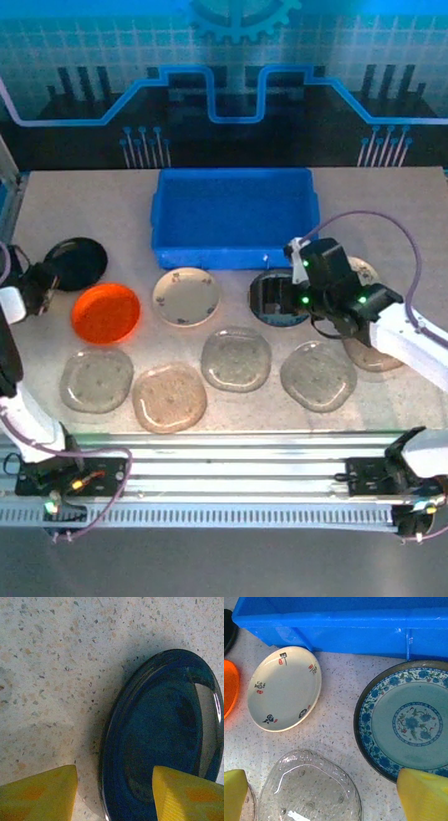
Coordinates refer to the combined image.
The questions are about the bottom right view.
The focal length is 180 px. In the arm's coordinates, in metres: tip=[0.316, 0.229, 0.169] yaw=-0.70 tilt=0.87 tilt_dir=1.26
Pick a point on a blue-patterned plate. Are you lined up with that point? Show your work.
Blue-patterned plate: pixel (413, 721)
Going straight down, the gripper lands at: (373, 774)
Offset right in the picture ~ 0.055 m
Offset up in the picture ~ 0.061 m
Picture right, in the arm's axes = (cos(yaw), sin(yaw)) = (cos(-0.70), sin(-0.70)) = (0.765, -0.644)
Picture up, in the arm's axes = (-sin(yaw), cos(yaw)) = (0.644, 0.765)
Move = offset right * picture right + offset up * picture up = 0.055 * (0.765, -0.644) + 0.061 * (0.644, 0.765) = (0.081, 0.011) m
Target = tip + move = (0.316, 0.229) + (0.081, 0.011) = (0.397, 0.240) m
Length of the move = sqrt(0.081**2 + 0.011**2) = 0.082 m
Lined up (within 0.02 m)? 0.082 >= 0.02, so no
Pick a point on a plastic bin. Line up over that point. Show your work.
Plastic bin: pixel (356, 620)
Going straight down, the gripper lands at: (373, 774)
Offset right in the picture ~ 0.015 m, ignoring height (the point only appears left of the landing spot because of the viewpoint)
Offset up in the picture ~ 0.146 m
Picture right, in the arm's axes = (cos(yaw), sin(yaw)) = (cos(-0.70), sin(-0.70)) = (0.765, -0.644)
Picture up, in the arm's axes = (-sin(yaw), cos(yaw)) = (0.644, 0.765)
Move = offset right * picture right + offset up * picture up = 0.015 * (0.765, -0.644) + 0.146 * (0.644, 0.765) = (0.105, 0.102) m
Target = tip + move = (0.316, 0.229) + (0.105, 0.102) = (0.421, 0.331) m
Length of the move = sqrt(0.105**2 + 0.102**2) = 0.146 m
Lined up before the move (within 0.02 m)? 0.146 >= 0.02, so no
